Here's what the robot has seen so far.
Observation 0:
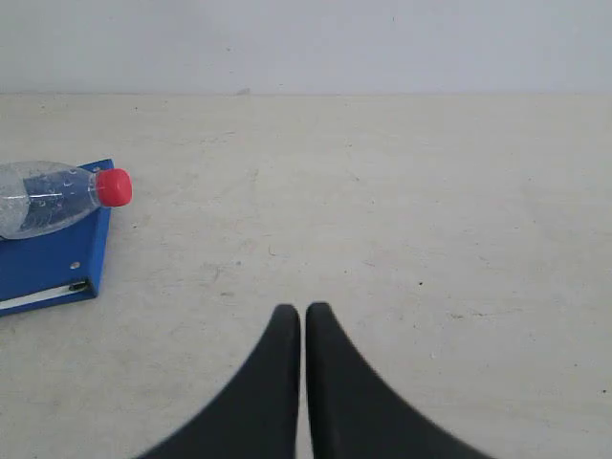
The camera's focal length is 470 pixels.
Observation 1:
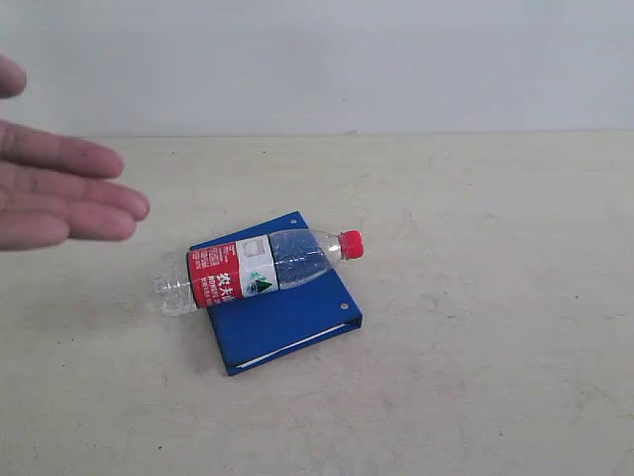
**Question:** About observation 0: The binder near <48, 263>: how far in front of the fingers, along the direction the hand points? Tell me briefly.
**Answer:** About 24.5 cm along the axis.

